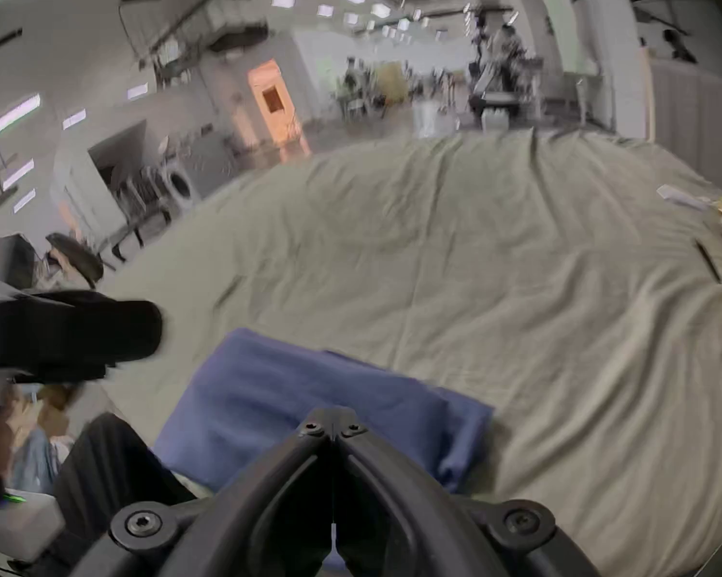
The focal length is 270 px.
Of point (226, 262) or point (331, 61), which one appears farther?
point (331, 61)

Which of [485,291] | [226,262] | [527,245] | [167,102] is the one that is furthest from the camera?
[167,102]

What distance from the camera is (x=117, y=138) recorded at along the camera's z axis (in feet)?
13.720

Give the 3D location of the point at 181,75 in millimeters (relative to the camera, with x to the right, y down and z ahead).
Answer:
(-4713, -5954, 4887)

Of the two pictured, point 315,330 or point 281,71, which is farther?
point 281,71

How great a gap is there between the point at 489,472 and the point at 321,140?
5410 mm

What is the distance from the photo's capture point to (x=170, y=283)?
512 millimetres

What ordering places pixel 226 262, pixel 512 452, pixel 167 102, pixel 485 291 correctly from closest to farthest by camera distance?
pixel 512 452
pixel 485 291
pixel 226 262
pixel 167 102

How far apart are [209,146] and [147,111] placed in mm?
5443

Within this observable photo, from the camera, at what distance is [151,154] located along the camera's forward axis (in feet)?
16.388

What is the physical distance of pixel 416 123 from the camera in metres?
3.877

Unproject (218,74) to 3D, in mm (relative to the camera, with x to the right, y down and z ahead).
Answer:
(-3626, -5835, 5193)

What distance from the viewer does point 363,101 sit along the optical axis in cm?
513.8

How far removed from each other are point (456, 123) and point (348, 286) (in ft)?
13.427

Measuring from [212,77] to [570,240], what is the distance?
861.6 centimetres

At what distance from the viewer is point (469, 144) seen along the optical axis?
28.50 inches

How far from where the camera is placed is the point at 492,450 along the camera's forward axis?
0.555 ft

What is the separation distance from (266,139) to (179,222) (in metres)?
7.367

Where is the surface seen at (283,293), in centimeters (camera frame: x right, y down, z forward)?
(-10.8, 0.7, 37.4)

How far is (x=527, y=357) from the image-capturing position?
21.8 cm

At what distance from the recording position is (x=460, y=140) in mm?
776

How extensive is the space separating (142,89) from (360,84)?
18.442ft

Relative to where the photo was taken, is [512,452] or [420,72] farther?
[420,72]
